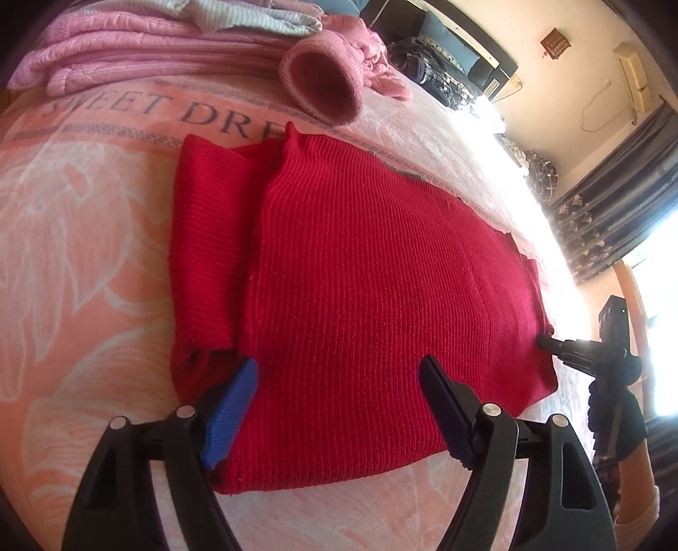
Prompt: What depth would a depth sensor at the camera report for the red knit sweater @ <360, 275>?
Response: 163mm

Prompt: Given 200mm, is the point at <494, 249> nearer the camera than that?
Response: no

